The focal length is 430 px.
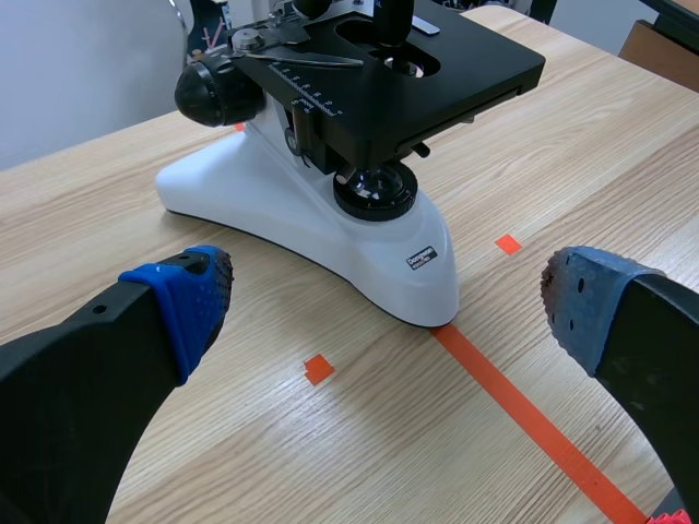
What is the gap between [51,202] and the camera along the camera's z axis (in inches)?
17.13

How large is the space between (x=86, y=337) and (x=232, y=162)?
331 millimetres

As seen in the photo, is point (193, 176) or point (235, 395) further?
point (193, 176)

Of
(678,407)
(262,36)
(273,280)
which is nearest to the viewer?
(678,407)

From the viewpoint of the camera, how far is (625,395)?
0.091 m

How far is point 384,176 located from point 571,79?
0.451 m

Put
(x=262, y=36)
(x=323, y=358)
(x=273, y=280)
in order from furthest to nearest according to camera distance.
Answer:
(x=273, y=280)
(x=323, y=358)
(x=262, y=36)

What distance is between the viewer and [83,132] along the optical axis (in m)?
1.278

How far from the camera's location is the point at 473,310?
362 mm

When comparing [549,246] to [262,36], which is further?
[549,246]

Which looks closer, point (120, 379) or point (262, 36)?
point (120, 379)

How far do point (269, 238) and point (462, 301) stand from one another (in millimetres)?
177

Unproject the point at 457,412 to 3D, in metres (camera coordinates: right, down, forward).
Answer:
(0.074, 0.102, 0.308)

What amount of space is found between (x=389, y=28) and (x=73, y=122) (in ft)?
4.408

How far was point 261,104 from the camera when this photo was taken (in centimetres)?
31.2

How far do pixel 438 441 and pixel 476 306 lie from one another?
0.121 m

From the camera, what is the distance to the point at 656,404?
0.272 ft

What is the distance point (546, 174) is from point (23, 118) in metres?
1.329

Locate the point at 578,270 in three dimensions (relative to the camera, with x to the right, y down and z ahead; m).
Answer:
(0.052, 0.000, 0.100)

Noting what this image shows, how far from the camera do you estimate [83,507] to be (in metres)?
0.073

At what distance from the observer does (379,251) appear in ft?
1.042

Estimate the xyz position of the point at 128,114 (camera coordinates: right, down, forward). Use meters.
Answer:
(-0.736, -0.510, 1.392)

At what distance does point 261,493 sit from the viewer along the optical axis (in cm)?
27.4
